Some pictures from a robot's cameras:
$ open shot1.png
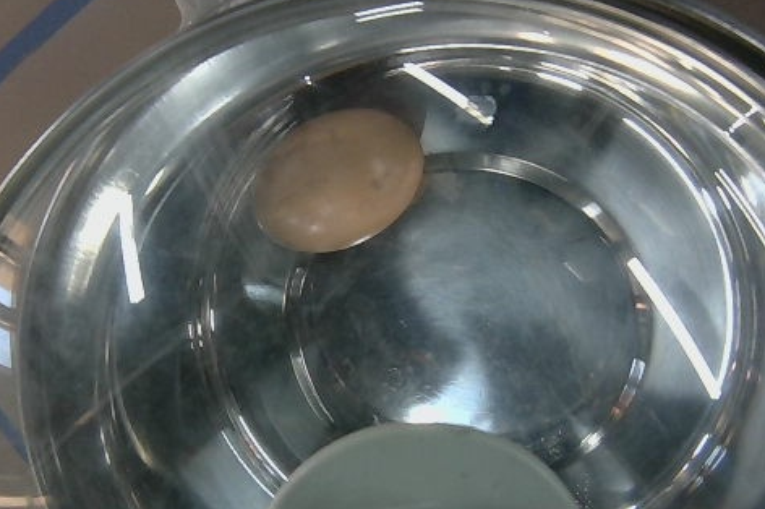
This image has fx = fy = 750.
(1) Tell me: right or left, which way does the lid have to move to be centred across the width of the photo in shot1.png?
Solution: Left
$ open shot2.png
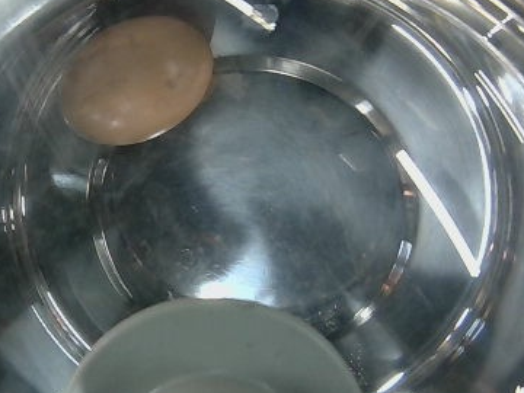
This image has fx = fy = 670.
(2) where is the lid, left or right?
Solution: Right
